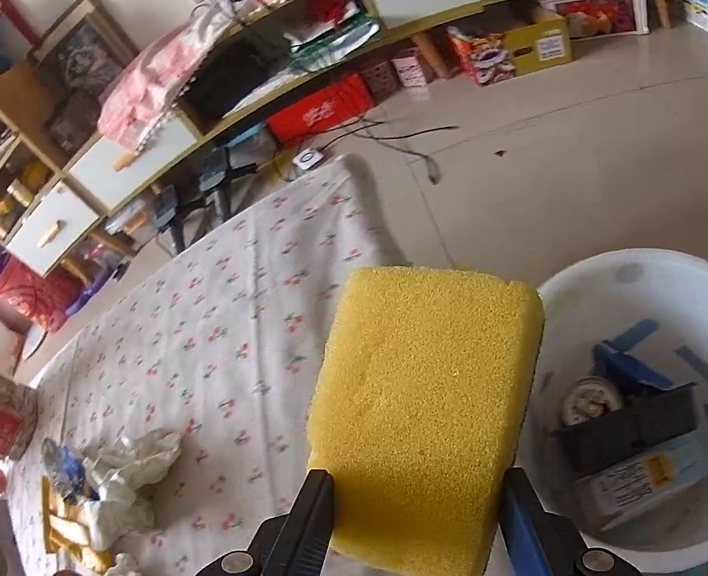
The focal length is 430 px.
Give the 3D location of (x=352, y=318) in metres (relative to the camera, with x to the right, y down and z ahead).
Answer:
(-0.001, 0.009, 0.130)

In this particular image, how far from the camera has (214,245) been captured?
0.414m

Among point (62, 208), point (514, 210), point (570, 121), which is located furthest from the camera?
point (62, 208)

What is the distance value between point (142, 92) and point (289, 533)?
1.156 metres

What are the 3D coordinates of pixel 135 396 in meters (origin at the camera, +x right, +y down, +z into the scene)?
(-0.203, 0.089, 0.352)

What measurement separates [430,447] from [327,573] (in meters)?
0.139

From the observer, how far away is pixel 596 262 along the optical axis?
0.234m

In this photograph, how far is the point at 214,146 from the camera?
1.140 meters

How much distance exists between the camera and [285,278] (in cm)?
33.2

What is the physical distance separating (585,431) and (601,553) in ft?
0.713

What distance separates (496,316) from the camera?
0.109 meters

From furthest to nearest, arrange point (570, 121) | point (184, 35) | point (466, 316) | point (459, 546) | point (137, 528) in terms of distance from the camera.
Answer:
point (184, 35), point (570, 121), point (137, 528), point (466, 316), point (459, 546)

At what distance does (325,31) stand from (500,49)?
0.424 meters

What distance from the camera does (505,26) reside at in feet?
3.096

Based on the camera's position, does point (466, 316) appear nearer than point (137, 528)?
Yes

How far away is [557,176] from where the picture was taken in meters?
0.704

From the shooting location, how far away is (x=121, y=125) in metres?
0.971

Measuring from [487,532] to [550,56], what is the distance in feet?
3.796

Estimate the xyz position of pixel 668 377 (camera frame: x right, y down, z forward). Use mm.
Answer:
(260, 64, 285)

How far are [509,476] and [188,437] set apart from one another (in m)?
0.262

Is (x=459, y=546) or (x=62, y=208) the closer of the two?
(x=459, y=546)

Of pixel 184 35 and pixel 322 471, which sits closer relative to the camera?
pixel 322 471

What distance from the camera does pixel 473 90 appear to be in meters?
0.995
